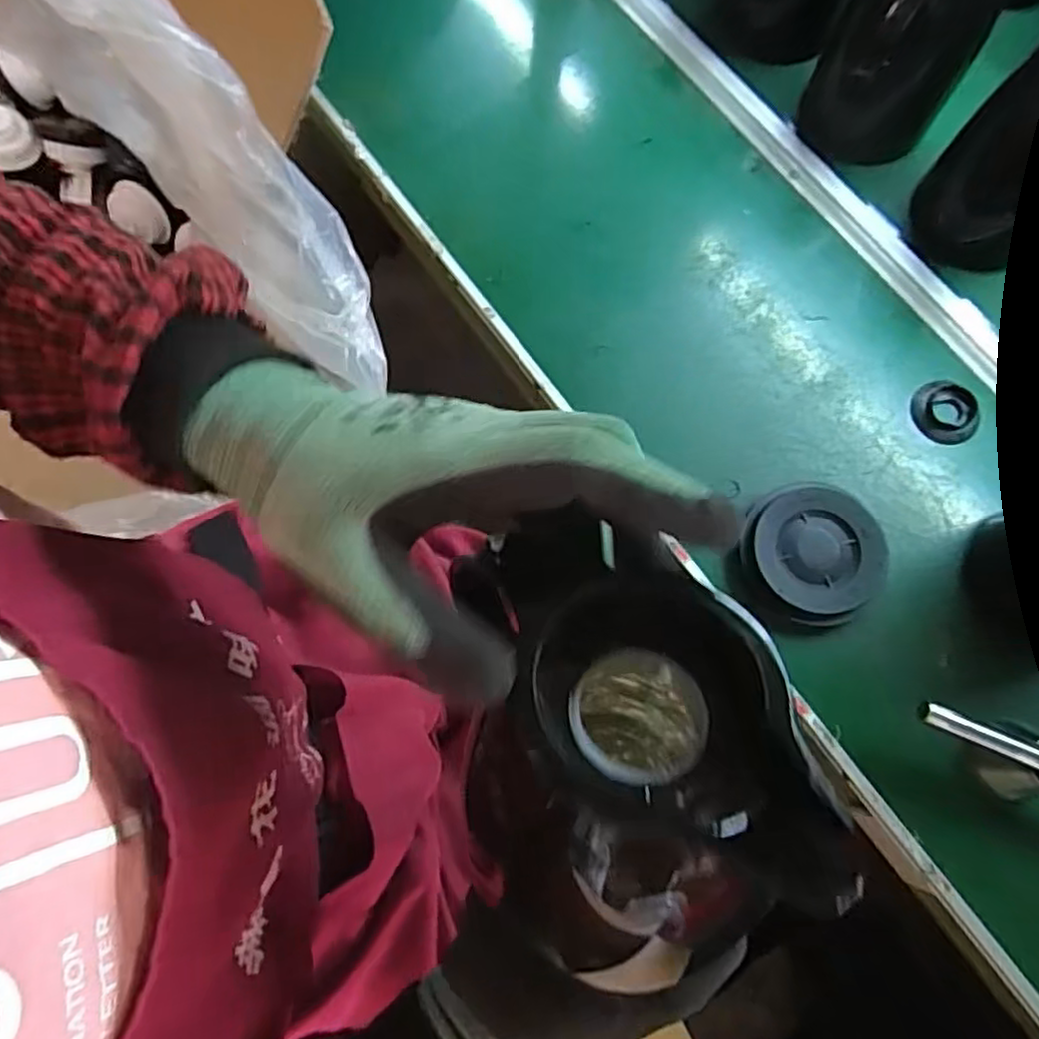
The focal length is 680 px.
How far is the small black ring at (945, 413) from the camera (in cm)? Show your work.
Endpoints: (910, 413), (980, 413)
Physical span ~ 6.4 cm
Span in the image = 980 - 910 = 70 px
Distance = focal length * physical span / span in the image = 680 * 6.4 / 70 = 62.2 cm
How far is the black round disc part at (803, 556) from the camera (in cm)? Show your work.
Endpoints: (734, 554), (889, 554)
Physical span ~ 13.2 cm
Span in the image = 889 - 734 = 155 px
Distance = focal length * physical span / span in the image = 680 * 13.2 / 155 = 57.9 cm
